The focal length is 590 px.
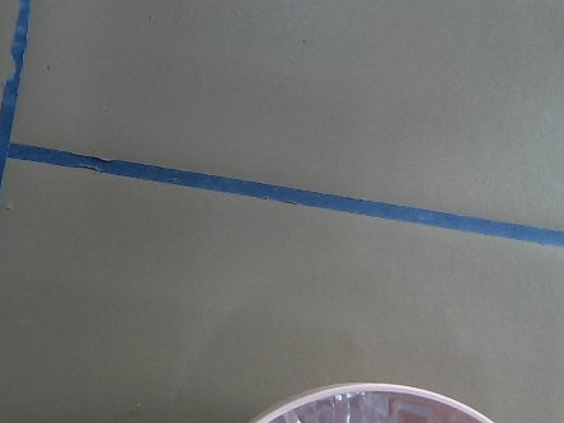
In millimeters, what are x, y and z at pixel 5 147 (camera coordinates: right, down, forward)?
(-181, -42, 375)

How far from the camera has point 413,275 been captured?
0.40 m

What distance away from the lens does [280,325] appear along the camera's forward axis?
385mm

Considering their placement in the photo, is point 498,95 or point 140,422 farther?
point 498,95

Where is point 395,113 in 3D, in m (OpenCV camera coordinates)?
(0.076, -0.065, 0.401)

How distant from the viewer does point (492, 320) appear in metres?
0.40

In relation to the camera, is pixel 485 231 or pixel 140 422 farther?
pixel 485 231

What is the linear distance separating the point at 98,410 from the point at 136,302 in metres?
0.07

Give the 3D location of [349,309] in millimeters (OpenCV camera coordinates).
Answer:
(45, 65, 390)

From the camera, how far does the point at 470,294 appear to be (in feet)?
1.30

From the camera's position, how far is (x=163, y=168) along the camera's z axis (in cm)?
38.4

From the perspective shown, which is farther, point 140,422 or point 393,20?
point 393,20

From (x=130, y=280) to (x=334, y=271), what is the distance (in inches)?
5.30

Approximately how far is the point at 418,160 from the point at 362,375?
0.15 meters

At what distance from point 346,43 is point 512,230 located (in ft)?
0.55

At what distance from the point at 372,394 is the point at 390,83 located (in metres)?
0.20

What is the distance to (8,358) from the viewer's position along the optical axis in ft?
1.20

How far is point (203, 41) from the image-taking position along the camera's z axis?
39.2cm

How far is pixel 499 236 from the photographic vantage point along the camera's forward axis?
1.319ft

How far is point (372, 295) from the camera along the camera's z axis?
0.39 m
